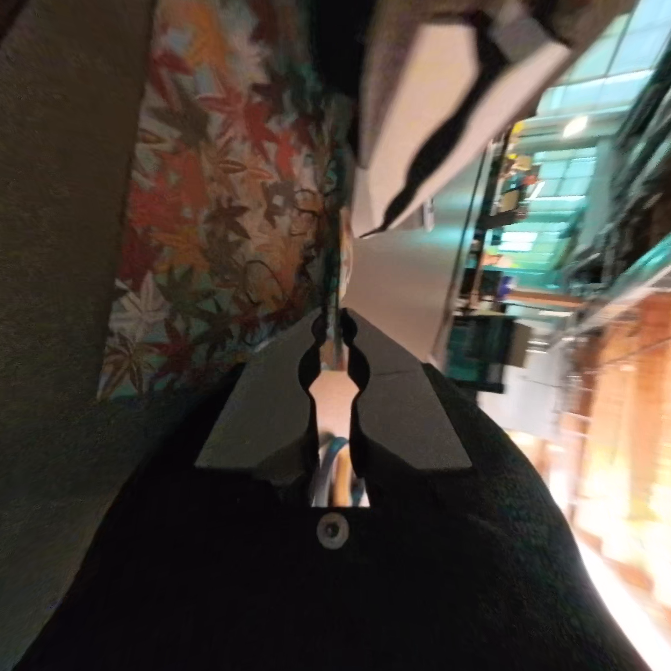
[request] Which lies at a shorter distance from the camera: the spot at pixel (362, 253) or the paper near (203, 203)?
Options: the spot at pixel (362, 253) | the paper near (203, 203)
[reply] the paper near (203, 203)
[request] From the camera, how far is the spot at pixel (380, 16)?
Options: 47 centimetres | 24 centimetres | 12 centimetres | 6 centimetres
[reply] 6 centimetres
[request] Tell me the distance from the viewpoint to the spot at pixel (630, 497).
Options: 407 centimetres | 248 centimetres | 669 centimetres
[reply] 407 centimetres
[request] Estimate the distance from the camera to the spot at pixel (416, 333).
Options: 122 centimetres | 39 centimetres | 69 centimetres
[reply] 39 centimetres
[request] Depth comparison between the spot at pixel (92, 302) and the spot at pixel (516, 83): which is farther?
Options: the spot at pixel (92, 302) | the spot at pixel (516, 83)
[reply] the spot at pixel (516, 83)
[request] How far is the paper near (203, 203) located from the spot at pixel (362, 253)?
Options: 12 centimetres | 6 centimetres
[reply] 12 centimetres
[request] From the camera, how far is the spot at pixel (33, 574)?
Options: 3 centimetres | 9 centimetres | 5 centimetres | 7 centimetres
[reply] 7 centimetres
